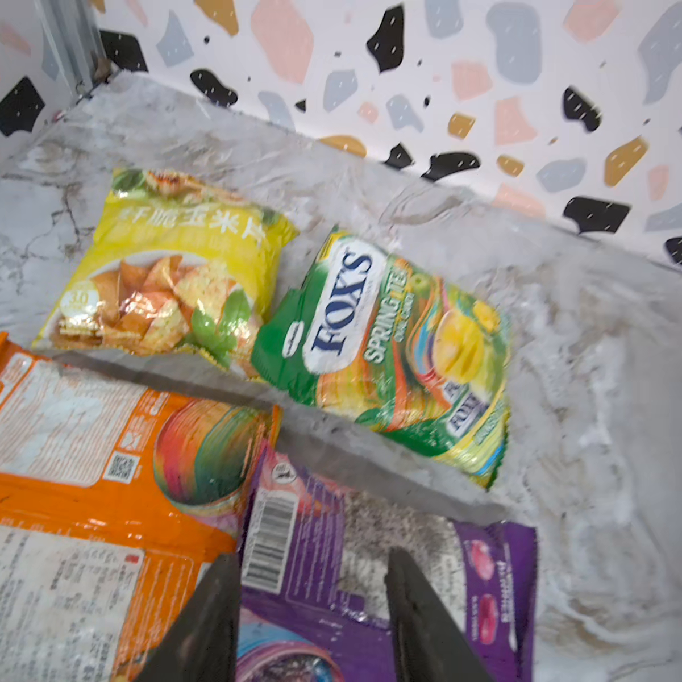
Turn this picture upside down. Is the orange packet seen at (67, 510) then on the right or left of the green packet seen at (382, 346)?
right
Is a leftward sweep from the image centre the one that risks meeting the orange packet seen at (67, 510)?
yes
Is it true or false that the green packet seen at (382, 346) lies on the side of the yellow packet seen at (170, 287) opposite the right?
false
Would the yellow packet seen at (170, 287) be in the half of this photo touching the neighbouring image if the neighbour went on the right?
no
Using top-left origin pixel coordinates, which of the orange packet seen at (67, 510) or the green packet seen at (382, 346) has the minimum vertical coordinate?
the green packet
Suppose a haze effect is added that grows stronger toward the bottom of the picture; which of the yellow packet seen at (170, 287) or the purple packet seen at (321, 531) looks hazier?
the purple packet
